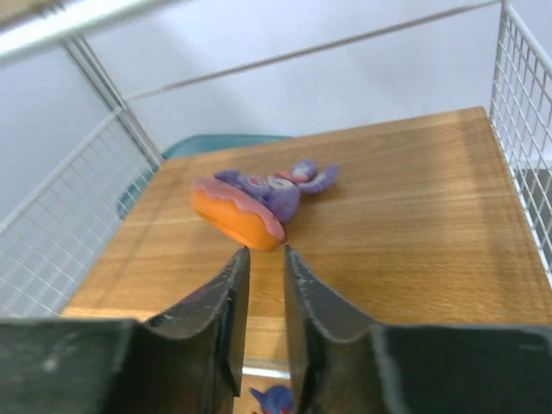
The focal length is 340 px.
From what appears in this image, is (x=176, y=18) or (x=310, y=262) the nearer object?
(x=310, y=262)

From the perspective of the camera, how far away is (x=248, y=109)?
669 millimetres

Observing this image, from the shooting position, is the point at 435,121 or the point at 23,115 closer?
the point at 435,121

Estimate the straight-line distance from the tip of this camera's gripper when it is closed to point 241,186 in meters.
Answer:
0.054

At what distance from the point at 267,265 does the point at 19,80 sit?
65.2cm

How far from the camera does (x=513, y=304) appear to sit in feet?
0.471

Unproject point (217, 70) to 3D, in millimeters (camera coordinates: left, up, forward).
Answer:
(107, 258, 621)

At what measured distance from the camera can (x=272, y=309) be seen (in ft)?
0.600

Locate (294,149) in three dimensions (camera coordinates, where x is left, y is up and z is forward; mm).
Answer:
(-16, 51, 286)

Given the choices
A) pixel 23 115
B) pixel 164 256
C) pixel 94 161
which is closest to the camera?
pixel 164 256

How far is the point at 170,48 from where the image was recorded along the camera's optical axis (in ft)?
2.027

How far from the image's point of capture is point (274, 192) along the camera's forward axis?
199 mm

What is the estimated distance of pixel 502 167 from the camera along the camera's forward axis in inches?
7.77

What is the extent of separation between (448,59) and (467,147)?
13.48 inches

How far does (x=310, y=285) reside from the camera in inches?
3.93

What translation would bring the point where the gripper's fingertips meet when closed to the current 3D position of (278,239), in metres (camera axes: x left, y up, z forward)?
(-0.005, 0.003, 0.045)

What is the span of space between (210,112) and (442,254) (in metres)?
0.626

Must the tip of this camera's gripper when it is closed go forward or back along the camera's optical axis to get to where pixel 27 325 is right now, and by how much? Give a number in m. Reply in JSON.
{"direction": "back", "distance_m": 0.116}

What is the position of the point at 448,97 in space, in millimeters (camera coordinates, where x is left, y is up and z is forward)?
(-267, 175, 520)

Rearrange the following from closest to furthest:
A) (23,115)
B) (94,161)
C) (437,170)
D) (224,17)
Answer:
1. (437,170)
2. (224,17)
3. (23,115)
4. (94,161)

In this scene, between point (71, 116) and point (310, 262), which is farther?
point (71, 116)

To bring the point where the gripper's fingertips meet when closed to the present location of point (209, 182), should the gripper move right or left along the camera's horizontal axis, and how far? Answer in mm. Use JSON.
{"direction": "left", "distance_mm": 32}

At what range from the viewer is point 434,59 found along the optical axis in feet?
1.607

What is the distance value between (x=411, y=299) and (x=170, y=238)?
0.177 m

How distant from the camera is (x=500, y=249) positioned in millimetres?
163

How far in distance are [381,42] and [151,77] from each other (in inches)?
17.72

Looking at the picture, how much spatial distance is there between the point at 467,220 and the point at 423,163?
0.182 feet
